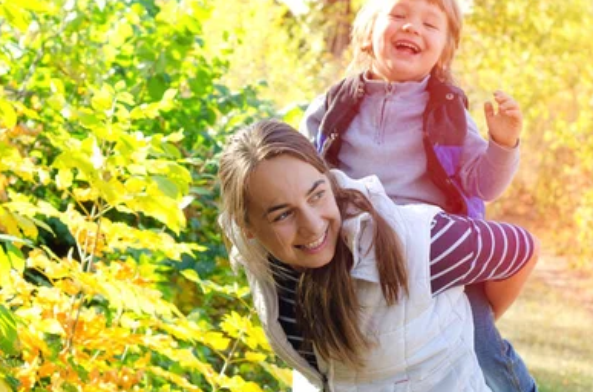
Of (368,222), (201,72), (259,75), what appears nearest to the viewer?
(368,222)

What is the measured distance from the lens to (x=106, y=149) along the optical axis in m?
2.80

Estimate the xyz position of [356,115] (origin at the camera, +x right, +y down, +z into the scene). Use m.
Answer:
(0.14, -0.19, 2.90)

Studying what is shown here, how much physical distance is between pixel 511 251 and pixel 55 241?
3.15 meters

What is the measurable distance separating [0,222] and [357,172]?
883mm

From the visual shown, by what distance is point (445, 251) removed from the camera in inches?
84.5

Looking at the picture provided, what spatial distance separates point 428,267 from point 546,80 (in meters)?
19.0

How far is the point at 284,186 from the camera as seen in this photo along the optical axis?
212cm

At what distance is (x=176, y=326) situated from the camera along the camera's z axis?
2897 millimetres

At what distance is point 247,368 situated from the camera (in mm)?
4073

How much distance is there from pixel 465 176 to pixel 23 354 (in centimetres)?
112

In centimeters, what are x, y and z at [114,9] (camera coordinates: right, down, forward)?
(-80, -82, 523)

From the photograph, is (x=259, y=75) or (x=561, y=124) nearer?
(x=259, y=75)

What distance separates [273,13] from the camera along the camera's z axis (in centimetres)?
1283

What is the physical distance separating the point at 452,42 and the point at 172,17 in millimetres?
2180

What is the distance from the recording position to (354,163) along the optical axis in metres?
2.85

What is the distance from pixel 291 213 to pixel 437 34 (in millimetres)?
885

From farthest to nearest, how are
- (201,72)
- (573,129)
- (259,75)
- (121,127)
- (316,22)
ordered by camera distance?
(316,22) → (573,129) → (259,75) → (201,72) → (121,127)

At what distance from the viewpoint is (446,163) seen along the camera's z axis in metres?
2.76

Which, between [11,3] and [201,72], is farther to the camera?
[201,72]

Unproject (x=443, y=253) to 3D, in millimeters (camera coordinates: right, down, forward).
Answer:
(261, 102, 2145)

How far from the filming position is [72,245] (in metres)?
4.91

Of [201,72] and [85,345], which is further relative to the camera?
[201,72]
